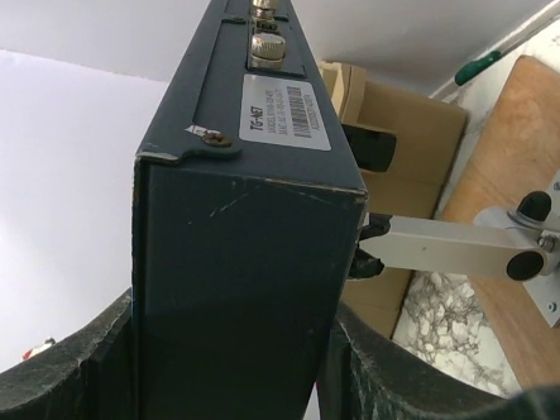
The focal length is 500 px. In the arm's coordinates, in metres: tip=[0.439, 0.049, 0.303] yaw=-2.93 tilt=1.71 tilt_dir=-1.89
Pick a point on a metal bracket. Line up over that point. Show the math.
Metal bracket: at (554, 291)
Spot straight below the gripper: right of the picture
Error right in the picture ≈ -0.045 m
Error up in the picture ≈ 0.236 m
Picture right, in the arm's axes = (cos(yaw), sin(yaw)) = (cos(-2.93), sin(-2.93)) = (-0.978, -0.210)
Picture up, in the arm's axes = (-sin(yaw), cos(yaw)) = (0.210, -0.978)
Move = error right × picture right + error up × picture up = -0.045 × (-0.978, -0.210) + 0.236 × (0.210, -0.978) = (0.094, -0.221) m
Goal = tip + move = (0.439, 0.049) + (0.094, -0.221) = (0.533, -0.172) m
Length of the move = √(0.094² + (-0.221)²) = 0.240 m
Lined up already (within 0.02 m)? 0.240 ≥ 0.02, so no
